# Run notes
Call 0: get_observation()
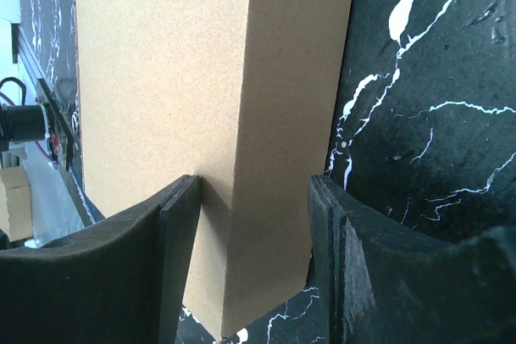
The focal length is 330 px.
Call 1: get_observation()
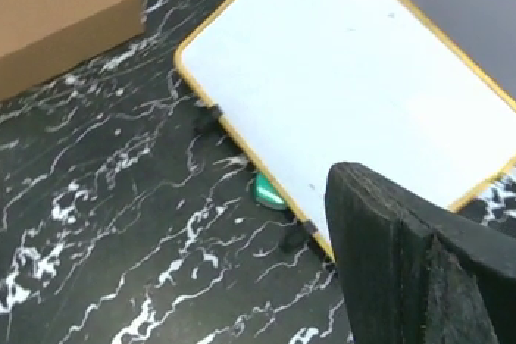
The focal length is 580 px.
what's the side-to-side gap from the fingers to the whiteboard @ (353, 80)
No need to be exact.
Roughly 166 millimetres to the right.
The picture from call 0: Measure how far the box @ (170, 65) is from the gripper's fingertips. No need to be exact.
About 66 millimetres straight-line.
